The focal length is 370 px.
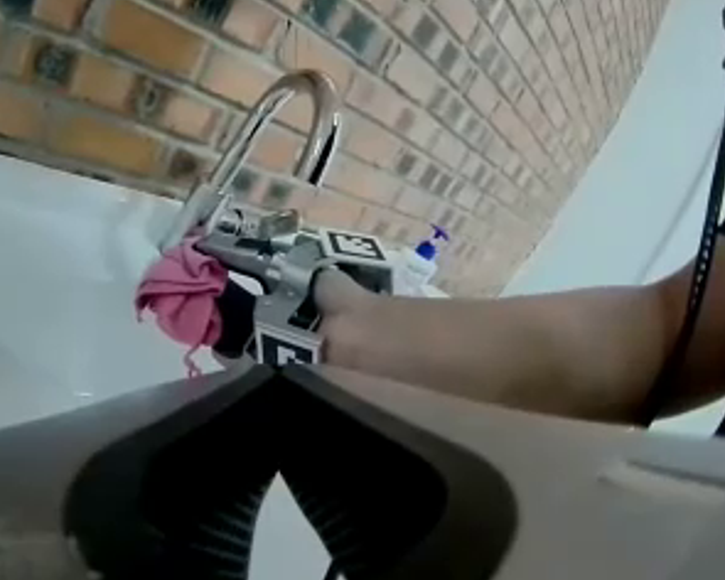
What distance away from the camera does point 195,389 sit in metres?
0.09

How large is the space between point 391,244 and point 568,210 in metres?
0.92

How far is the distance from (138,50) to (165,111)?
0.08 m

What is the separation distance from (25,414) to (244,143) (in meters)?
0.31

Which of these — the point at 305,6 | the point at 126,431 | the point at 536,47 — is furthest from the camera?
the point at 536,47

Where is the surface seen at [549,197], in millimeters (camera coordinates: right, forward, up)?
(626, 1204, 270)

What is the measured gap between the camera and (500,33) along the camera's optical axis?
0.56m

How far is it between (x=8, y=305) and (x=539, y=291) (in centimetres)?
151.2

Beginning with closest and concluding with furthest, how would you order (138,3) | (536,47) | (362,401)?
(362,401) → (138,3) → (536,47)

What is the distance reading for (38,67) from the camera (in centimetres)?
20.9

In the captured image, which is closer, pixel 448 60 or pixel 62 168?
pixel 62 168

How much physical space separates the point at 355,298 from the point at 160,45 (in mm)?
305

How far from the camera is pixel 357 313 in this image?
301mm

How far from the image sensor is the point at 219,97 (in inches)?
13.72

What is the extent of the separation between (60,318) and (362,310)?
0.857 feet

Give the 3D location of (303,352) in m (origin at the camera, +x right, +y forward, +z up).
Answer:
(-0.042, 0.282, -0.047)

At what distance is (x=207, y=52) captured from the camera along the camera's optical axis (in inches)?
11.97

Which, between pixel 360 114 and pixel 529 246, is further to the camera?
pixel 529 246

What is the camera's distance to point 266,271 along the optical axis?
1.101 ft

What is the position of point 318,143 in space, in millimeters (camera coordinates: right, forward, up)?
(-28, 245, 101)

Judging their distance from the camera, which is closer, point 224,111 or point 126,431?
point 126,431

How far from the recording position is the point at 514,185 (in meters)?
0.97

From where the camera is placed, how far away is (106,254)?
32.2cm
